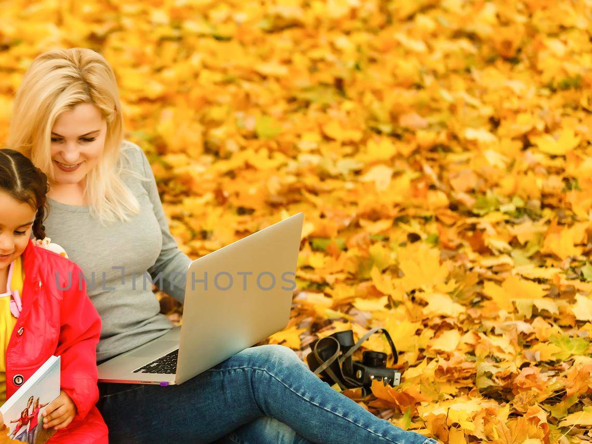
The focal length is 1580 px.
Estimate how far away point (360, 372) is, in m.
5.270
